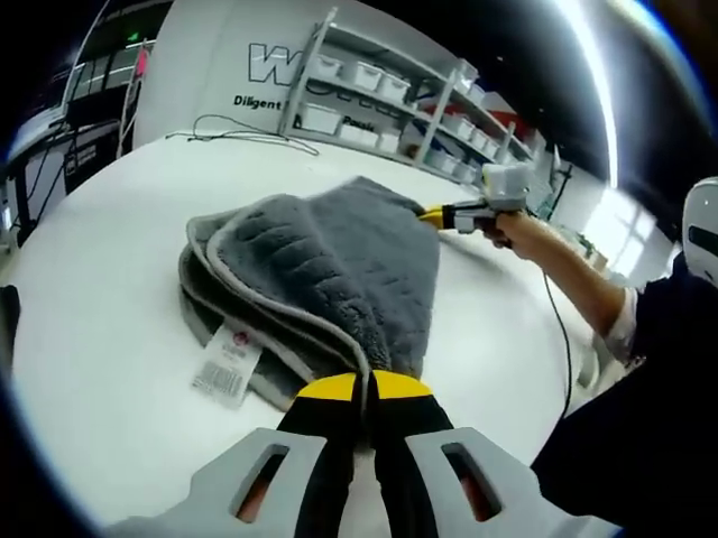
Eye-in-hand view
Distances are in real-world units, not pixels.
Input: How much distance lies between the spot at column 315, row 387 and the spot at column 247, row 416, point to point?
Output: 4 cm
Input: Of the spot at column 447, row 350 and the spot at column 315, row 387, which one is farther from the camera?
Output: the spot at column 447, row 350
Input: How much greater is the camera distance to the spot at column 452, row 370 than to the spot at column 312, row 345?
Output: 4 cm
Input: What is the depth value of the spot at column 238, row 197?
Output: 28 cm
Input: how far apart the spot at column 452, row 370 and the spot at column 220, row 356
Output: 16 cm
